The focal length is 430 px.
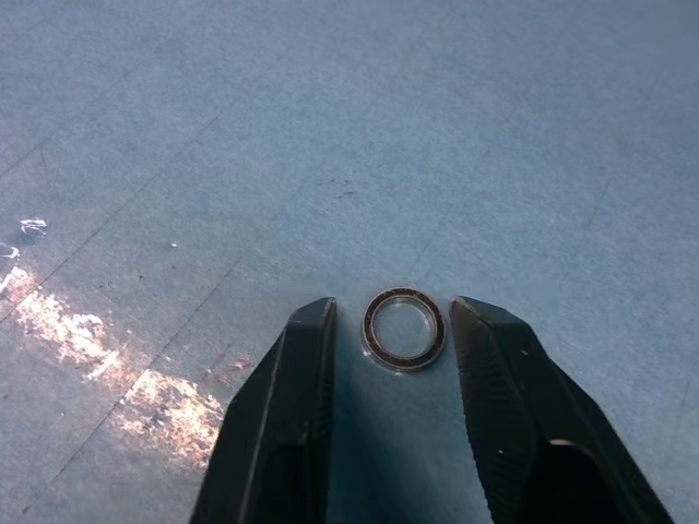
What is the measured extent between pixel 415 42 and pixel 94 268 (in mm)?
129

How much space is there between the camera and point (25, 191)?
115 millimetres

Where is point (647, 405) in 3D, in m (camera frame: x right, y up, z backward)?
(0.076, -0.036, -0.107)

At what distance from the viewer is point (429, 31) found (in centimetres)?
15.8

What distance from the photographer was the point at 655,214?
13.3 centimetres

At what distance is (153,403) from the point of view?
96mm

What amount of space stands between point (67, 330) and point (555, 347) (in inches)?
4.77

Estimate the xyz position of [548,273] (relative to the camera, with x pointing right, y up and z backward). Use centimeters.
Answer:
(5.7, -0.3, -12.0)

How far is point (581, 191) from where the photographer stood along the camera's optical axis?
13.4 centimetres

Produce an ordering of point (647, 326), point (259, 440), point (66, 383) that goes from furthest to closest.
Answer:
point (647, 326) → point (66, 383) → point (259, 440)

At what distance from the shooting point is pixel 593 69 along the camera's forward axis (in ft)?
0.53

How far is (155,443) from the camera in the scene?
0.302 ft

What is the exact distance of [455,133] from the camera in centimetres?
13.8

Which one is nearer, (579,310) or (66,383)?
(66,383)

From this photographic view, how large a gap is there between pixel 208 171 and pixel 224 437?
0.267ft

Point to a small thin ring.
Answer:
(403, 325)

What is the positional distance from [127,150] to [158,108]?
0.02 m

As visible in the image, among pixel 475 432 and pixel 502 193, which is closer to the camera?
pixel 475 432
